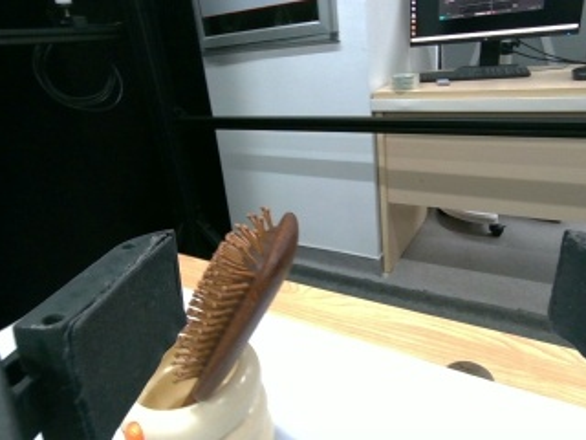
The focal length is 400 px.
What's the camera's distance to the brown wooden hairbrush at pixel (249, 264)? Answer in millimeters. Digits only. 218
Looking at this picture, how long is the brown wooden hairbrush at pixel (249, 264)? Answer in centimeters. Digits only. 11
